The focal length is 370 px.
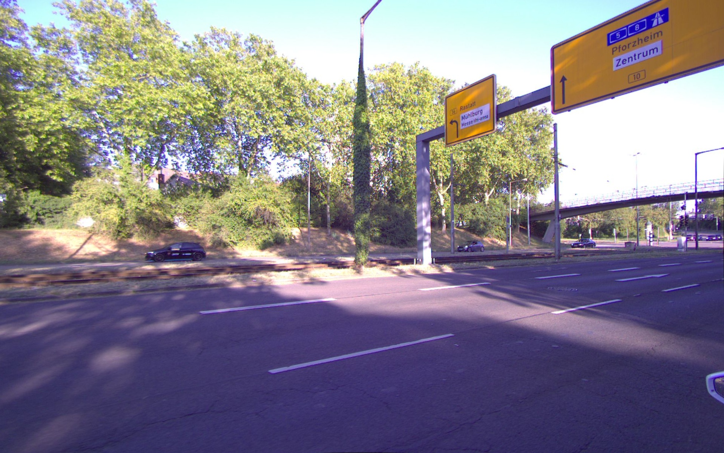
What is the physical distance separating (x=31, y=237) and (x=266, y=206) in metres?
18.0

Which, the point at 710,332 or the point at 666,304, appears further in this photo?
the point at 666,304

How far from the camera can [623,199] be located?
173ft

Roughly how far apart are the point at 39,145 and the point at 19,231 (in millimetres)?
7395

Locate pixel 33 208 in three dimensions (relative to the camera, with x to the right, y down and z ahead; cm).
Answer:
(-2954, -179, 3310)

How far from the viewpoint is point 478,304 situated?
27.1 ft

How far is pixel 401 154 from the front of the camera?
47.9m

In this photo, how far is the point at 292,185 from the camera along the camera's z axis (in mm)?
48157

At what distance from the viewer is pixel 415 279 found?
12434 mm

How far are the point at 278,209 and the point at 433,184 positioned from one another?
91.6ft

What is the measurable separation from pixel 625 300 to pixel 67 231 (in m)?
38.6

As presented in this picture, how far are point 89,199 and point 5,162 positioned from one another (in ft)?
39.4

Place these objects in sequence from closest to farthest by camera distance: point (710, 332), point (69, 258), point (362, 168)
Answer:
1. point (710, 332)
2. point (362, 168)
3. point (69, 258)

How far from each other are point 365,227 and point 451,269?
13.7 feet

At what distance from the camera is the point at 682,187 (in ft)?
146

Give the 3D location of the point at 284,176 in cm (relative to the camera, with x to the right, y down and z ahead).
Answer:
(-1011, -646, 4701)

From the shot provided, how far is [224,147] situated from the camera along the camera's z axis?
36.6 meters

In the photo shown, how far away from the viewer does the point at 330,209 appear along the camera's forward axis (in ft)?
145

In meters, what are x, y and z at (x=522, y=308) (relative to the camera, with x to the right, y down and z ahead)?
(3.33, 1.61, 7.86)

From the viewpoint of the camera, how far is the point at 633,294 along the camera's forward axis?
9.61 m

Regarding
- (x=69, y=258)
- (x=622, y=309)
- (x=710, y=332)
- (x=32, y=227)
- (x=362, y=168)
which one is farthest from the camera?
(x=32, y=227)

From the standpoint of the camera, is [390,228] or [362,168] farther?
[390,228]

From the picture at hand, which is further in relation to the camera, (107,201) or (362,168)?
(107,201)
